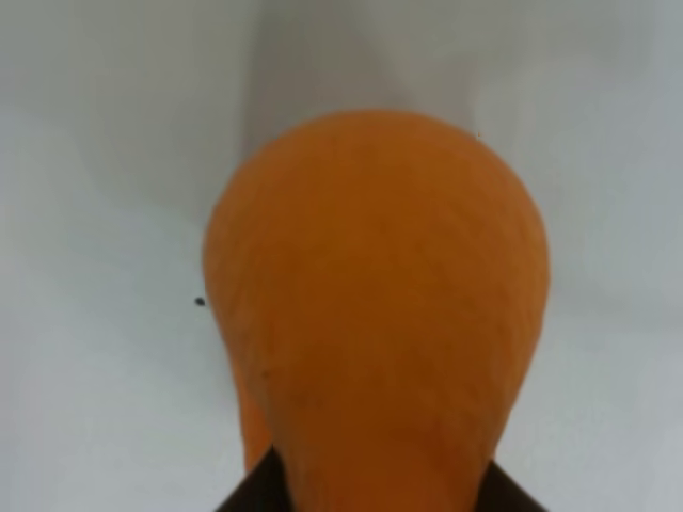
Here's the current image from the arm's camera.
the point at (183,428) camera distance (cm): 16
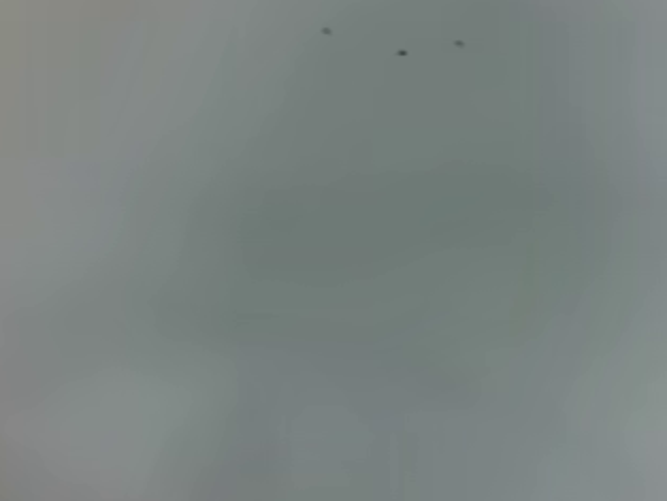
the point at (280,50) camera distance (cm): 35
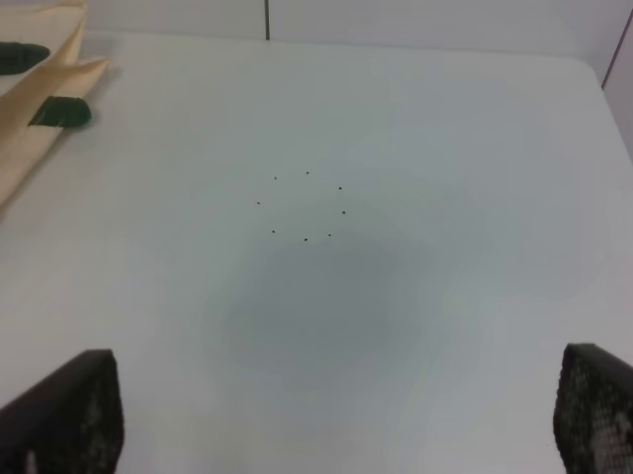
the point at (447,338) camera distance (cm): 39
